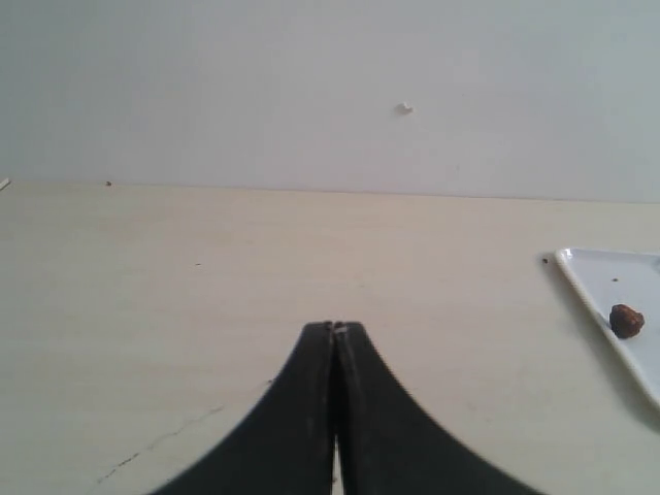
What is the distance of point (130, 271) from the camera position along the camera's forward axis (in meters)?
0.514

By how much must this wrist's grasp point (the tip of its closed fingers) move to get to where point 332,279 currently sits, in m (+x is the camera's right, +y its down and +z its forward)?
(0.003, 0.025, 0.401)

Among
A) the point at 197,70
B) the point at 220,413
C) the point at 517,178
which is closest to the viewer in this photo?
the point at 220,413

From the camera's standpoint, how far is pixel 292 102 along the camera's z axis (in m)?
0.653

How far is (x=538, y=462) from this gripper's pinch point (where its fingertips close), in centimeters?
29.0

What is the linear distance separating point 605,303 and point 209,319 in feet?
1.259

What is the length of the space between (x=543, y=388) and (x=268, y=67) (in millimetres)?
462

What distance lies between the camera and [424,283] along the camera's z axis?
52.5cm

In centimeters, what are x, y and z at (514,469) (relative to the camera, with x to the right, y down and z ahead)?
(12.2, 16.1, 33.6)

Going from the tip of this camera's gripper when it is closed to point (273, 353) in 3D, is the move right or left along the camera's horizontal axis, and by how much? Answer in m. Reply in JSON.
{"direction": "left", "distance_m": 0.046}

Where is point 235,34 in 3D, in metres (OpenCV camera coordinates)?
(-0.109, -0.225, 0.606)

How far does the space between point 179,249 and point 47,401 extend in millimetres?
220

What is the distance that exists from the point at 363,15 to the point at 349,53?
4.5 centimetres

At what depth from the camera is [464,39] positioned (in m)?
0.625

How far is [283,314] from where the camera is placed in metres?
0.467

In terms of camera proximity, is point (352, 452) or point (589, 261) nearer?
point (352, 452)

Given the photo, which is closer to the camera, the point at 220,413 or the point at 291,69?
the point at 220,413

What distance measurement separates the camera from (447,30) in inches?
24.32

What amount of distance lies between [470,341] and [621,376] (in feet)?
0.392

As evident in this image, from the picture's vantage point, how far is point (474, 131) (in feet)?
2.256

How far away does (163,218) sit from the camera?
24.47 inches

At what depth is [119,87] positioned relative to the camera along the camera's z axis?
2.071ft

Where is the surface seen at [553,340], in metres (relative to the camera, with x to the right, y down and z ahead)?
(0.200, 0.103, 0.455)

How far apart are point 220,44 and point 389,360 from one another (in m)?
0.420

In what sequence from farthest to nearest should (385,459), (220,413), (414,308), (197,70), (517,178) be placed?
(517,178), (197,70), (414,308), (220,413), (385,459)

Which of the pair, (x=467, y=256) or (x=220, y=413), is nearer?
(x=220, y=413)

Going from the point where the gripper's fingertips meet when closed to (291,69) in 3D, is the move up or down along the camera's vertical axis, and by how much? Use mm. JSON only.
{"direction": "up", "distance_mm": 224}
